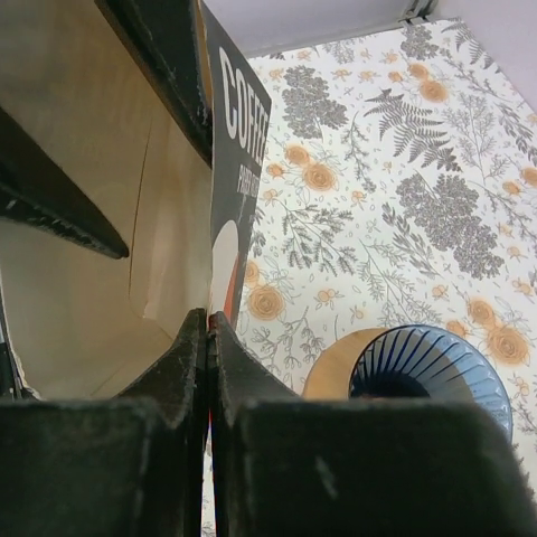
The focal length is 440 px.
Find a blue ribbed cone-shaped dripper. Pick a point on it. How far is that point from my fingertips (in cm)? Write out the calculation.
Where the fingertips would meet: at (206, 321), depth ~ 14.9 cm
Blue ribbed cone-shaped dripper: at (417, 360), depth ~ 28.8 cm
Forward = object depth - fingertip depth = 28.8 - 14.9 = 13.9 cm
Right of the fingertips ~ 13.8 cm
Down from the fingertips ~ 4.2 cm
Straight-line distance = sqrt(forward**2 + right**2 + down**2) = sqrt(13.9**2 + 13.8**2 + 4.2**2) = 20.0 cm
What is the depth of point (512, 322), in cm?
47.9
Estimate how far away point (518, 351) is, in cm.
46.6
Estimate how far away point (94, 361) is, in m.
0.176
